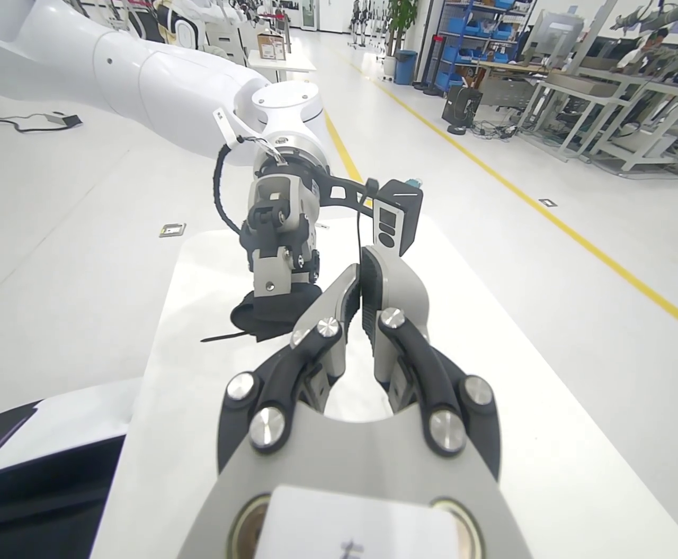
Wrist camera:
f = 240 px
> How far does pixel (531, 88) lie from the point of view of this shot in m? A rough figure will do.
3.3m
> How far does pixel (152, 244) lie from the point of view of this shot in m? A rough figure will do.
1.4m
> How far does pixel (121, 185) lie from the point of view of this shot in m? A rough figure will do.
1.7m
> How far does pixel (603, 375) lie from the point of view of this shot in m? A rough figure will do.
1.1m
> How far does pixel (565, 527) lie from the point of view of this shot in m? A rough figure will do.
0.3m
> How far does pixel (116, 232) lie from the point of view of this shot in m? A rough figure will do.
1.4m
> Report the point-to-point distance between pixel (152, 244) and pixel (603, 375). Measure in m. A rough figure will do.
2.4m
